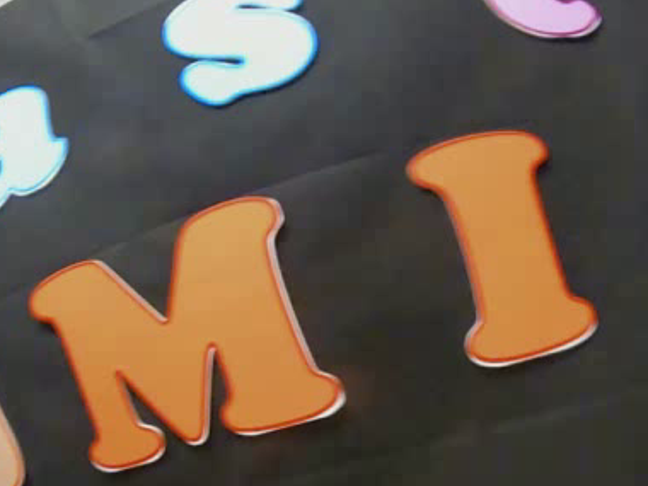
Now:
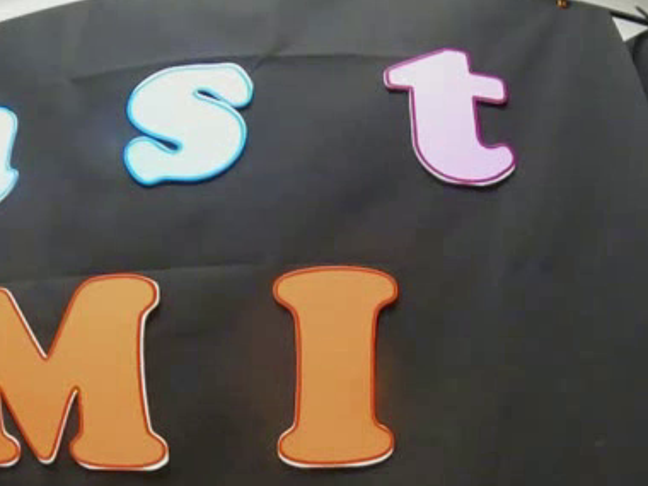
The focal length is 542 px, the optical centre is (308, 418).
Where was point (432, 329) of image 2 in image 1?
[590, 184]
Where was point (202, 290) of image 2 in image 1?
[328, 194]
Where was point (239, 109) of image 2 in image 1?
[293, 11]
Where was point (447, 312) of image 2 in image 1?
[599, 163]
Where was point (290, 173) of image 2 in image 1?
[379, 56]
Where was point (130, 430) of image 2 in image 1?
[290, 375]
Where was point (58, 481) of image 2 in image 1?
[218, 462]
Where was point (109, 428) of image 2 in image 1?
[265, 380]
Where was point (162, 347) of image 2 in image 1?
[301, 268]
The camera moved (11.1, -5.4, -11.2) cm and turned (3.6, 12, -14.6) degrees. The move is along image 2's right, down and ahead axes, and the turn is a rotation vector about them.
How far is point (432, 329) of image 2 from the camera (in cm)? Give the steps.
In image 1: (590, 184)
Lens distortion: too large to triangulate
Depth ≈ 70.5 cm
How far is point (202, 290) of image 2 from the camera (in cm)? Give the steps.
In image 1: (328, 194)
Lens distortion: too large to triangulate
Depth ≈ 69.1 cm
